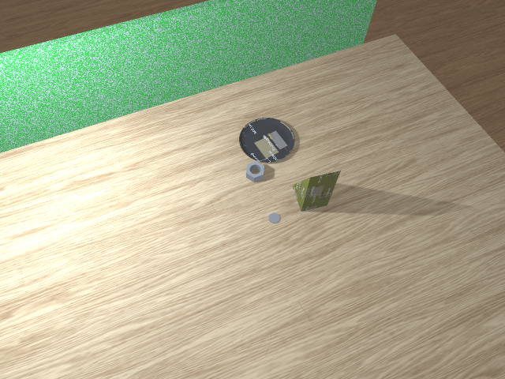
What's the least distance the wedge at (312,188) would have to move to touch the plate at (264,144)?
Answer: Roughly 2.6 inches
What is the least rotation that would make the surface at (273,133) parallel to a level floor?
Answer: Roughly 0°
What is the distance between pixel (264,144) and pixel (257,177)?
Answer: Roughly 4.0 inches
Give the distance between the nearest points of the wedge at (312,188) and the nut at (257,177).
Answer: Roughly 2.6 inches
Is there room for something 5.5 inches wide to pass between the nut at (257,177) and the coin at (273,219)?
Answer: Nope
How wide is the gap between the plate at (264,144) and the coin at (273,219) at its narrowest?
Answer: Roughly 4.9 inches
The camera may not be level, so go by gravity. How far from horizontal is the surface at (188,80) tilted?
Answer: Roughly 90°
